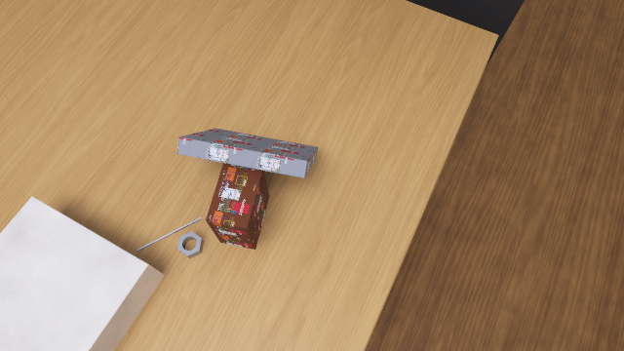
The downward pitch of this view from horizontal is 66 deg.
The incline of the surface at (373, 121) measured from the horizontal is 0 deg.
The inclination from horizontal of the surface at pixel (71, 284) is 0 deg.
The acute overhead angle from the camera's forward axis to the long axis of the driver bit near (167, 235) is 59 deg.
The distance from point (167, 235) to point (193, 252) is 4.4 centimetres.
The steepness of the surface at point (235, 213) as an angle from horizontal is 0 deg.
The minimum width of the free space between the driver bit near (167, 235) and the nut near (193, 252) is 1.2 centimetres.
